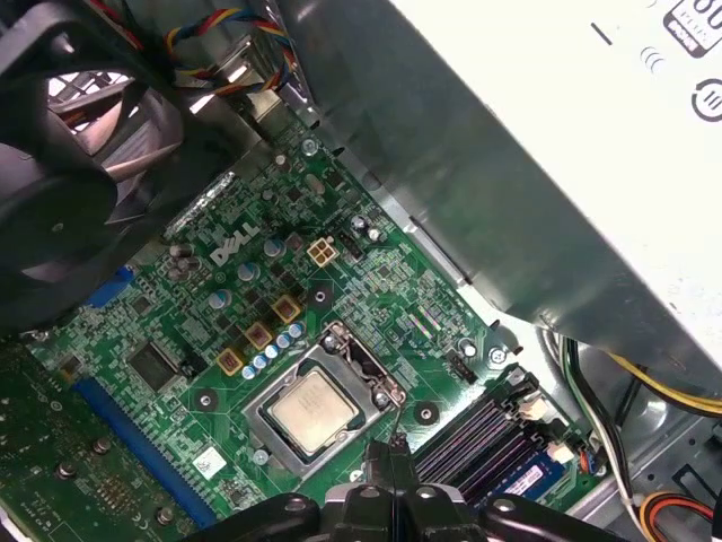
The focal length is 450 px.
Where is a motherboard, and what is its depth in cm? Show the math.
Location: (282, 330)
Edge pixels: (156, 477), (414, 245)
Apparent size = √((414 − 156)² + (477 − 245)²) = 347 px
Physical size ≈ 16.3 cm
Distance = focal length × physical size / apparent size = 450 × 16.3 / 347 = 21.1 cm
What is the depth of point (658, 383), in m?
0.17
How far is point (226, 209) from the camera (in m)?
0.21
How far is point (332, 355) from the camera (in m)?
0.21
